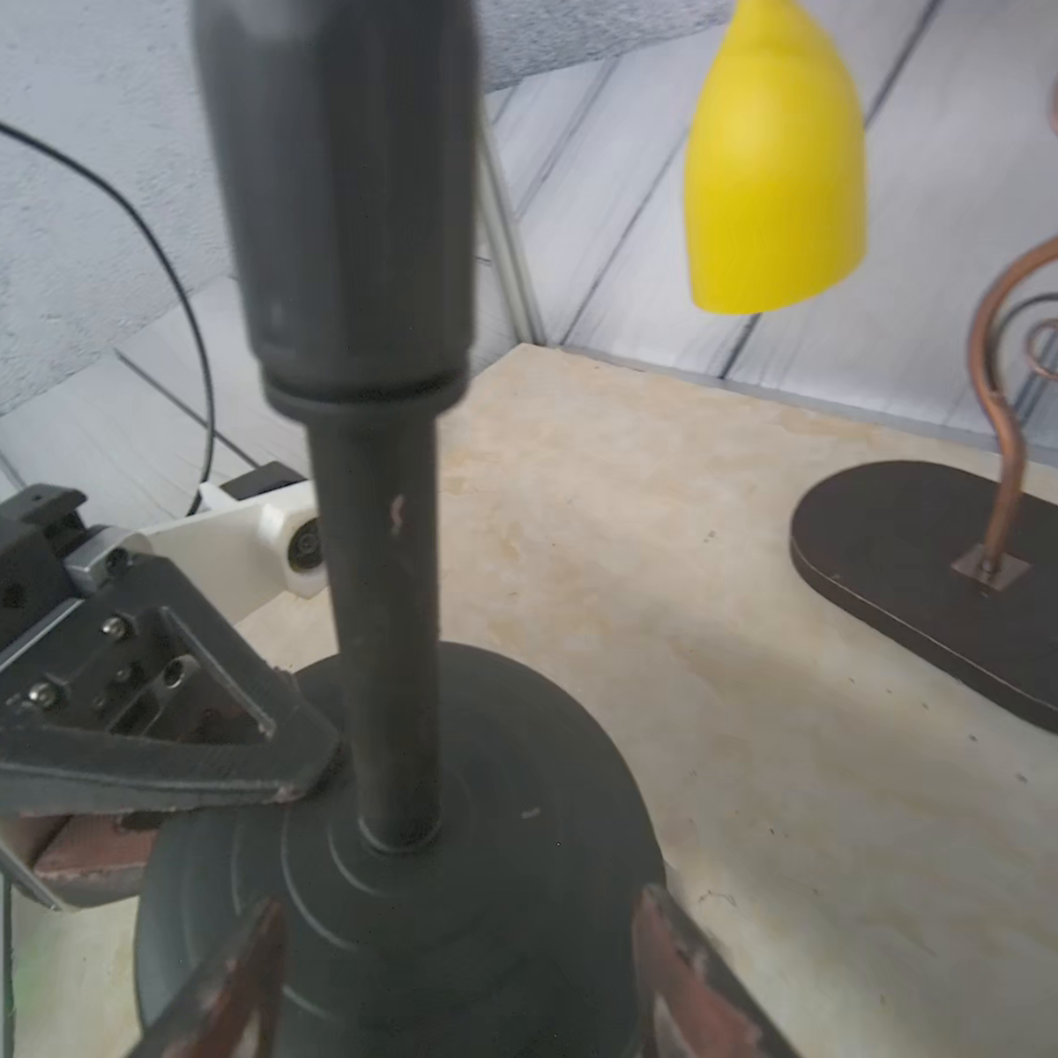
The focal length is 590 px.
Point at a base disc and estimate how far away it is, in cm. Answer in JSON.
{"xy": [456, 949], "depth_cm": 11.2}
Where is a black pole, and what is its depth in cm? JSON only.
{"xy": [339, 85], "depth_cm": 4.6}
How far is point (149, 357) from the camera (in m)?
0.56
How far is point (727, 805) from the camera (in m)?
0.31
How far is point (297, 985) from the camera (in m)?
0.11
